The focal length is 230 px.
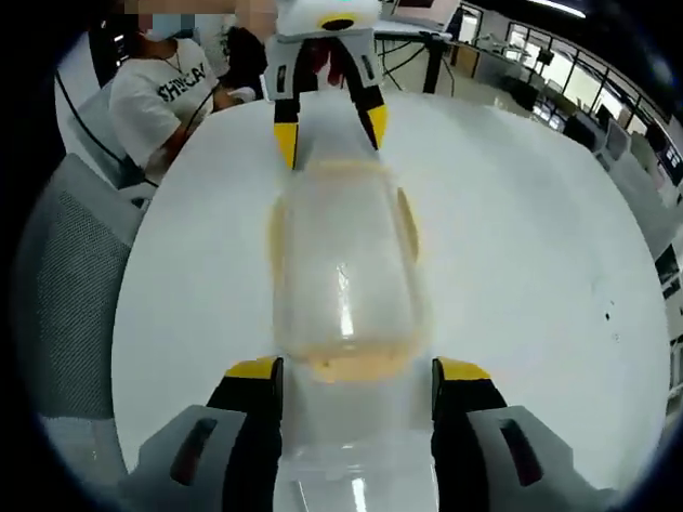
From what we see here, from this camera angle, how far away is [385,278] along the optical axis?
17.1cm

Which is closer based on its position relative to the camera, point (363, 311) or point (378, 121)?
point (363, 311)

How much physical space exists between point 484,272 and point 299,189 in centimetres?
19.1

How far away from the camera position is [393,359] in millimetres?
141

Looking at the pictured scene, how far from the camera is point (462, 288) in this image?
0.165 meters

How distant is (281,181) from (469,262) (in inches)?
7.87

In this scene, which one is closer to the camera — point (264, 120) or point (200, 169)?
point (200, 169)

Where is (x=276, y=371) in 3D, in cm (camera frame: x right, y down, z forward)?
(-3.1, 5.5, 9.6)

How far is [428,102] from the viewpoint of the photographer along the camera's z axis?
348mm

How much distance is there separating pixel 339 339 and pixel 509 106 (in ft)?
14.195

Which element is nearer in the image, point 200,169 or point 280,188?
point 280,188

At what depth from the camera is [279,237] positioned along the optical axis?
193mm

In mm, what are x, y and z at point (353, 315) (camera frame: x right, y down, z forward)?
(8, 42, 158)

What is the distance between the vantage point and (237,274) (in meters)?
0.176

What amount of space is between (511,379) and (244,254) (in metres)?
0.246

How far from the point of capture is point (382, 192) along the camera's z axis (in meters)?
0.216

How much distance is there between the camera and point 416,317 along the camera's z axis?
15.5cm

